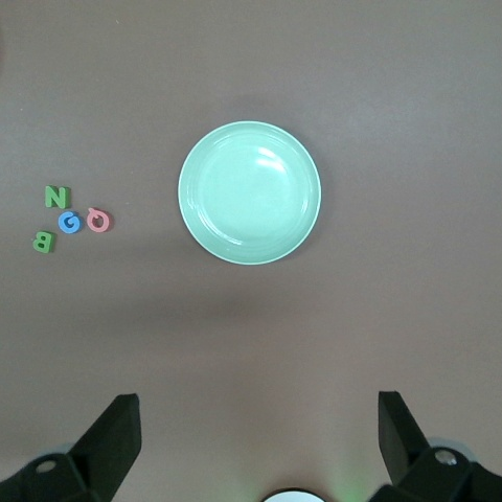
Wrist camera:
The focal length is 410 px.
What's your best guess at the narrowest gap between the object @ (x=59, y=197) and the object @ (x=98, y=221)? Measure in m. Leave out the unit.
0.029
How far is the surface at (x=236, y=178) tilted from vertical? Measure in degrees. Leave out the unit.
89
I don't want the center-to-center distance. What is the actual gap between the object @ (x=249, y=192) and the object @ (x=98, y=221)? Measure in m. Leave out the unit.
0.111
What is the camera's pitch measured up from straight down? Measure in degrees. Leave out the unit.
12
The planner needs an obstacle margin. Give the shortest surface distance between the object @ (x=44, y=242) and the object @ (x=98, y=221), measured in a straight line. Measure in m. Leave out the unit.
0.055
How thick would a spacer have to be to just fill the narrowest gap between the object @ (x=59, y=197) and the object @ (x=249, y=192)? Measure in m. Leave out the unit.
0.168
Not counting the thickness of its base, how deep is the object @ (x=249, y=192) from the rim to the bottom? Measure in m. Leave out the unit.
0.021
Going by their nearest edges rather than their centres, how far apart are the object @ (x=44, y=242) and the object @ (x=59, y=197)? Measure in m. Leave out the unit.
0.035
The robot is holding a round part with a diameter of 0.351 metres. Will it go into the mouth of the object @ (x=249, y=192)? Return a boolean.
false
